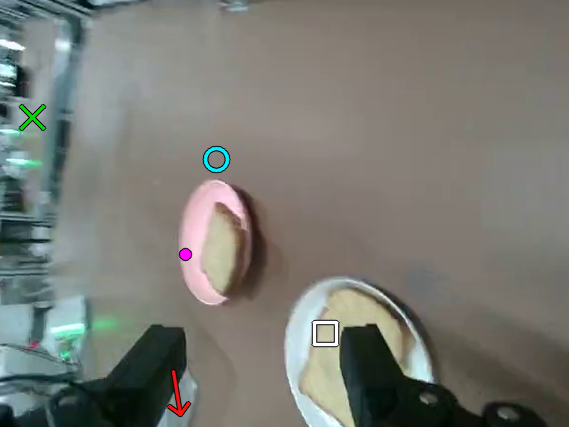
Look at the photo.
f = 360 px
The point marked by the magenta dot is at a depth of 0.650 m.
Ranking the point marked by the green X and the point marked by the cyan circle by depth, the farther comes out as the point marked by the green X.
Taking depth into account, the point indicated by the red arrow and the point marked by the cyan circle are 0.449 m apart.
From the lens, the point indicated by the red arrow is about 0.626 m away.
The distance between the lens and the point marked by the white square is 0.392 m.
